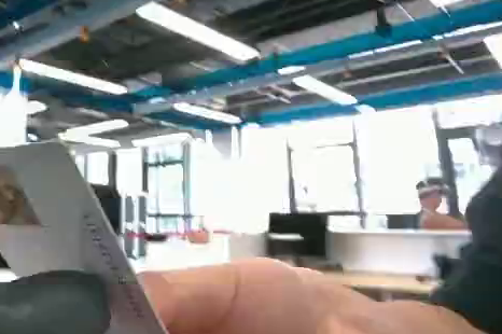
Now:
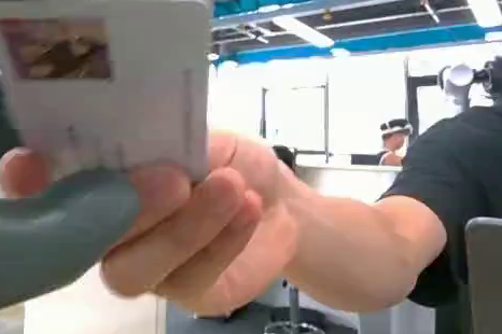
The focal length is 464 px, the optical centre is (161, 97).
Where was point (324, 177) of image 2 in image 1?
[360, 243]
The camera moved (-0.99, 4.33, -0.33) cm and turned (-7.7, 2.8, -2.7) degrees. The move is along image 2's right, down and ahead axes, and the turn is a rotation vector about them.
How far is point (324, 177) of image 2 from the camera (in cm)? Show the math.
Match in image 1: (360, 243)
Lens distortion: small
Corrected for the turn = (360, 243) rotated by (7.7, -2.8, 2.7) degrees = (322, 183)
Disparity in y = 183 - 177 = 6 px, too small to triangulate
Depth by eye ≈ 270.0 cm
